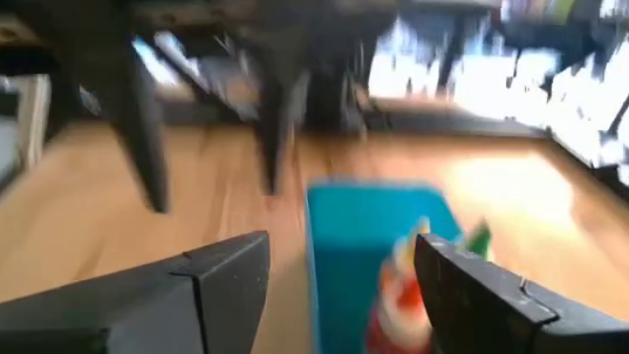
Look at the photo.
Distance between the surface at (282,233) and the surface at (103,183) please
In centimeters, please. Roughly 21.6cm.
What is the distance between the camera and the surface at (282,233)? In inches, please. Roughly 15.1in.
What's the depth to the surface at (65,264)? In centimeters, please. Roughly 32.6cm.
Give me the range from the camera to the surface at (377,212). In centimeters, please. Roughly 36.4cm.
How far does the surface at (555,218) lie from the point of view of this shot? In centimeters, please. Roughly 44.7cm.
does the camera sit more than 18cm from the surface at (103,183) Yes.
